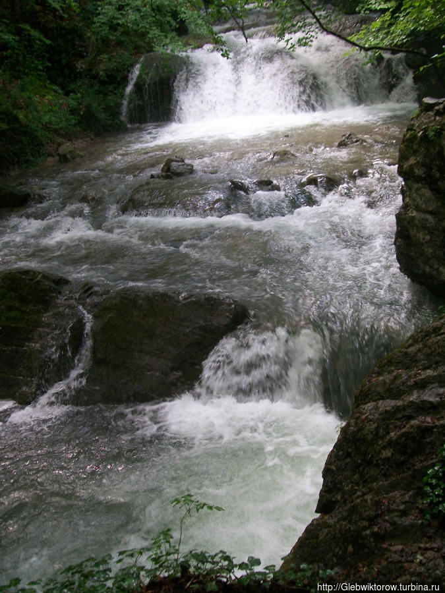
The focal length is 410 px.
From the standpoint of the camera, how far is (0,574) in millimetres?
2939

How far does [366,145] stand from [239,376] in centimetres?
745

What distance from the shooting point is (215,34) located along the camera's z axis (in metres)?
11.5

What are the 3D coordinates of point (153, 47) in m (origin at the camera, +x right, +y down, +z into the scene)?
(-2.64, -9.61, 15.77)

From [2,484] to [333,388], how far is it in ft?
11.1

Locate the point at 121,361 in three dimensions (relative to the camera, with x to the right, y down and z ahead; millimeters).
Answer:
(-1208, 777, 4902)

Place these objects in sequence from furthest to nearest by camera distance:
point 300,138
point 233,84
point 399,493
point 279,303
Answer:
point 233,84 → point 300,138 → point 279,303 → point 399,493

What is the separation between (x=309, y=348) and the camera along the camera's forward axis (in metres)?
4.84

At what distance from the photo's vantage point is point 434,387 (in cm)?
222

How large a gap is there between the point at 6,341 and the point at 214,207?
15.2 ft

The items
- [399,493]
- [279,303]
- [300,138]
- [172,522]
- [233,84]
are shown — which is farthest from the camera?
[233,84]

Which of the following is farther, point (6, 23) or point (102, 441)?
point (6, 23)

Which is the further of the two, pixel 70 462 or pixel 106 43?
pixel 106 43

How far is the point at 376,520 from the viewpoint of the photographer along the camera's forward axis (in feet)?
6.40

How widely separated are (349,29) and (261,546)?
58.5 feet

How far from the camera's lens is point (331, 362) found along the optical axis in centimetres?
470

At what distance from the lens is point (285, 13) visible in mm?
8680

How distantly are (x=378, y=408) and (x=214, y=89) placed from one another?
15786mm

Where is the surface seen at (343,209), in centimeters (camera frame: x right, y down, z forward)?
(222, -160, 750)

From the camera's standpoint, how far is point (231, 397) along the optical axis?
4.67m

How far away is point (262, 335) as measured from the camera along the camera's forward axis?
494 centimetres

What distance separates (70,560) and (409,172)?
16.7ft

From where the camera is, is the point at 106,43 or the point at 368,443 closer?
the point at 368,443
